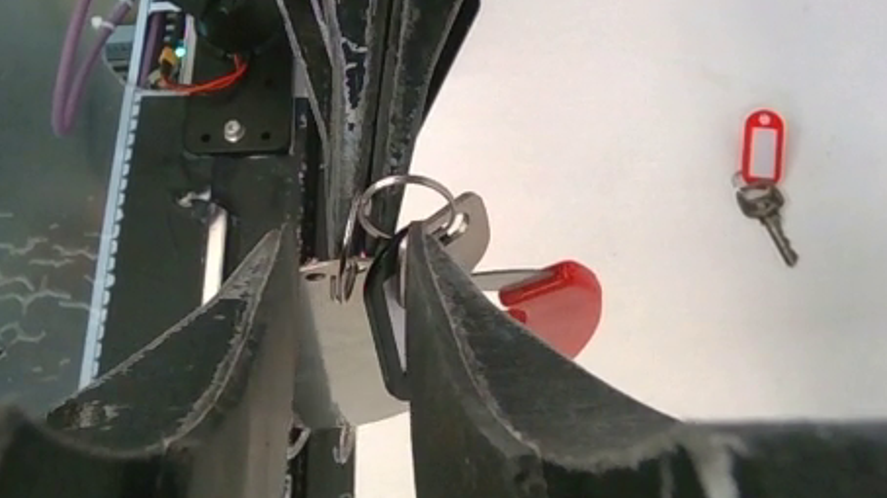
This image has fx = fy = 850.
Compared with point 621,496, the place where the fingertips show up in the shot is higher.
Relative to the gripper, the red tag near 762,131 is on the right.
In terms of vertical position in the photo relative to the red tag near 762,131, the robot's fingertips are further down.
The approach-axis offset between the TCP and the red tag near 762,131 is 0.247 metres.
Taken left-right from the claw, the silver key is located 0.242 metres right.
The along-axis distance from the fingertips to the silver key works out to 0.208 metres.
